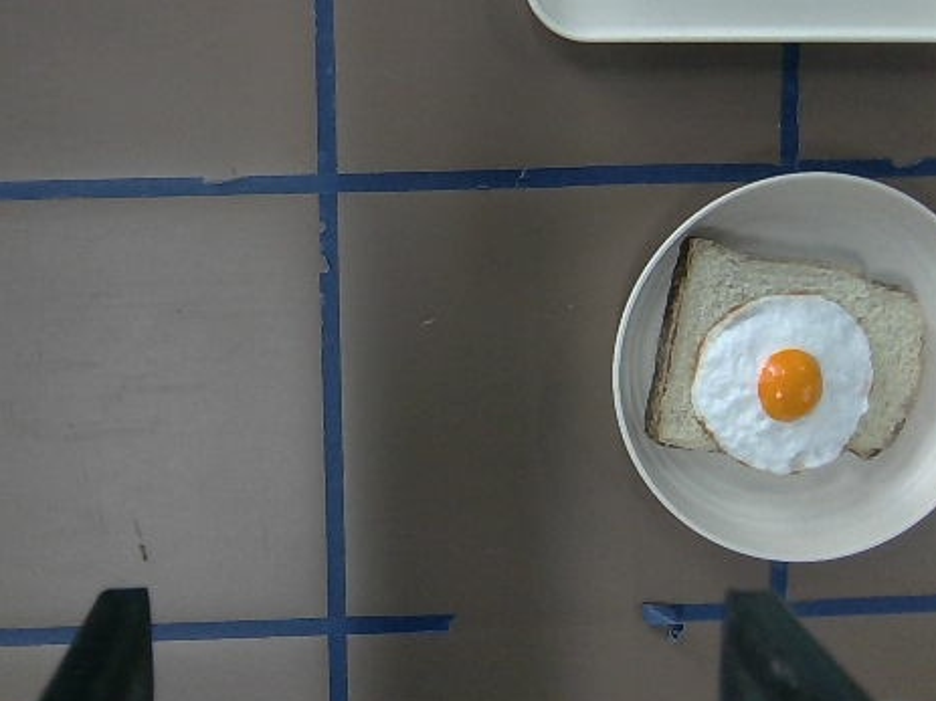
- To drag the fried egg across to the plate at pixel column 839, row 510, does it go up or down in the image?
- down
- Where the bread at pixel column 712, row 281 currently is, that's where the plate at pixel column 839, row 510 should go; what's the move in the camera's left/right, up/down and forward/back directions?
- left: 7.5 cm; up: 12.0 cm; back: 2.2 cm
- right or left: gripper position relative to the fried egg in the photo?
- left
